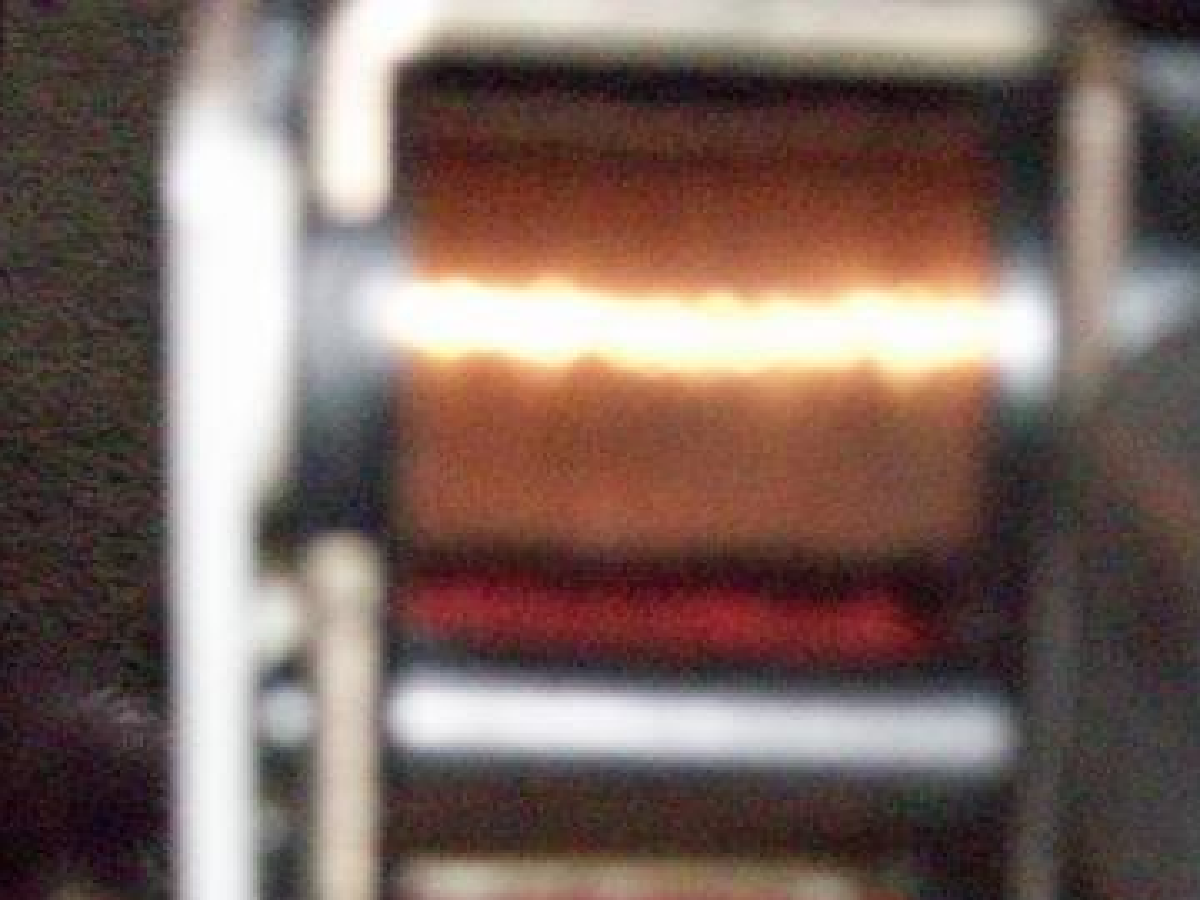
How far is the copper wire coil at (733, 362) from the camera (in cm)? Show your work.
Opposite edges: (405, 336), (985, 336)
True span ≈ 2.8 cm
Apparent span = 985 − 405 = 580 px
Focal length ≈ 4440 px
Distance = focal length × true span / apparent span = 4440 × 2.8 / 580 = 21.4 cm
